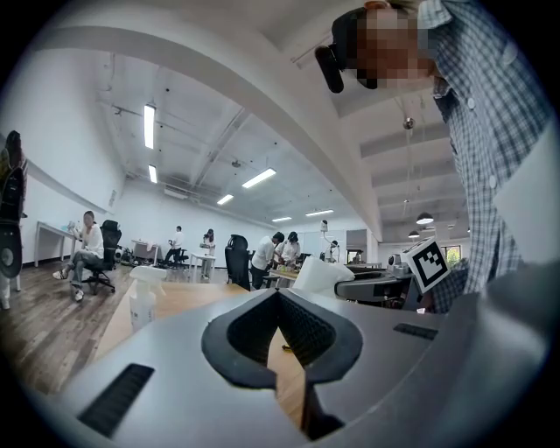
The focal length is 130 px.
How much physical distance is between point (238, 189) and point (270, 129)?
321.6cm

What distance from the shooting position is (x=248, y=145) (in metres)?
3.003

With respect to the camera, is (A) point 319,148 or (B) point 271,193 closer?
(A) point 319,148

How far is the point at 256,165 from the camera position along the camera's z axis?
12.445 ft

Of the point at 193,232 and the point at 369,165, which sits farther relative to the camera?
the point at 193,232

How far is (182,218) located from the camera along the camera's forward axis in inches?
183.55

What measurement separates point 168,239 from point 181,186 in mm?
2101

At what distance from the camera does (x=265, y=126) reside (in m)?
2.422

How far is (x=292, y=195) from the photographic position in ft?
17.798

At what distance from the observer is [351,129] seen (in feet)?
7.459

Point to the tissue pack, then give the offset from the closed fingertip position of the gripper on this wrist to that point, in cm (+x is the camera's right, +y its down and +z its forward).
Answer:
(320, 273), offset (6.2, 2.6, 9.1)

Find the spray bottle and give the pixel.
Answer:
[142,300]

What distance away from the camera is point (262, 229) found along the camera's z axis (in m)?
6.761

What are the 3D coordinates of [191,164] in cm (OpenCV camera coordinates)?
(-272.0, -187.7, 351.0)

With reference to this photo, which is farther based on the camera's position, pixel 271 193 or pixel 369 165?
pixel 271 193

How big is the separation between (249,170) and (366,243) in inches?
197.95

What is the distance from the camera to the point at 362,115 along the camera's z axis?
1.899m

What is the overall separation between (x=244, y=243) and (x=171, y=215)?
482.7 centimetres

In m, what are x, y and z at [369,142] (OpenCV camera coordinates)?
(2.221, -1.994, 2.503)
